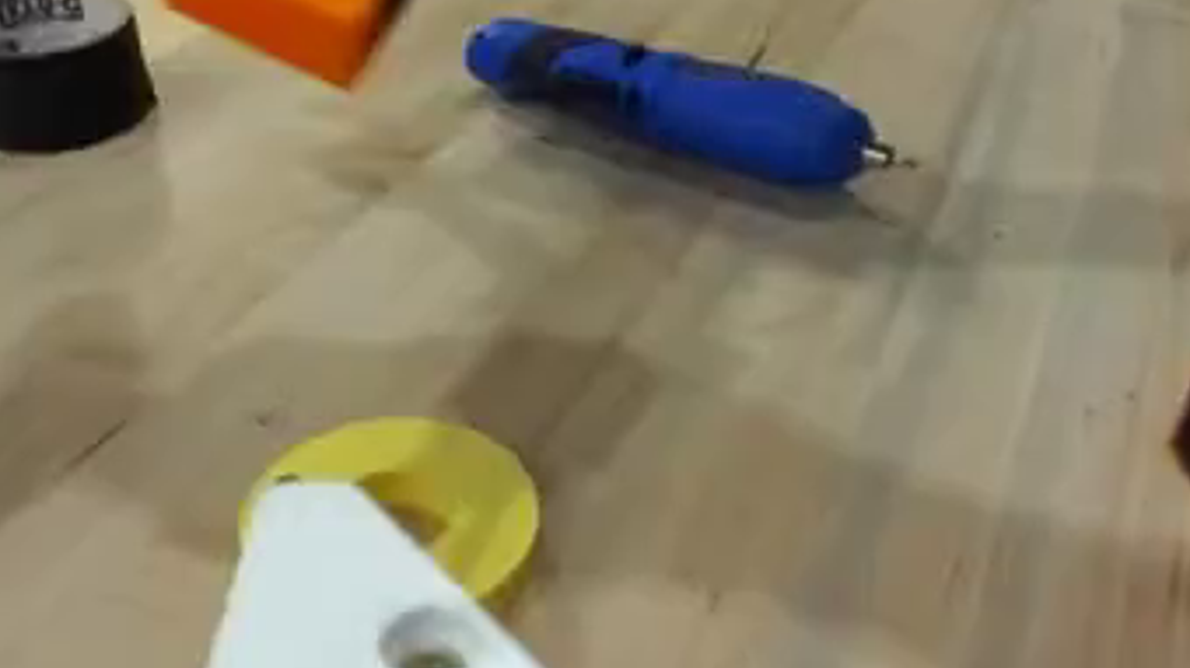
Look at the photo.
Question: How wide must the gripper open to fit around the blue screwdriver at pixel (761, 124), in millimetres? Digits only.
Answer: 41

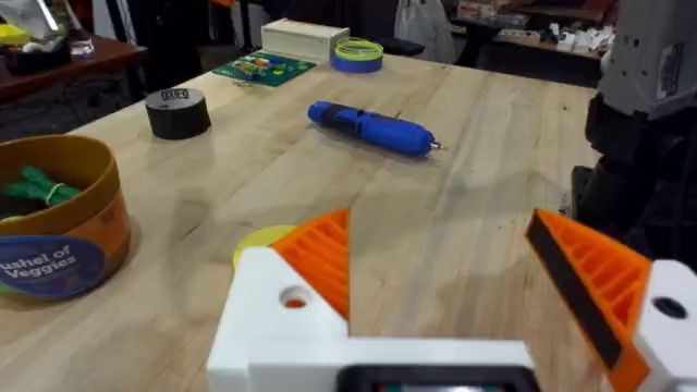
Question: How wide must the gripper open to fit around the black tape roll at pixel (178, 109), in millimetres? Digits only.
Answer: 83

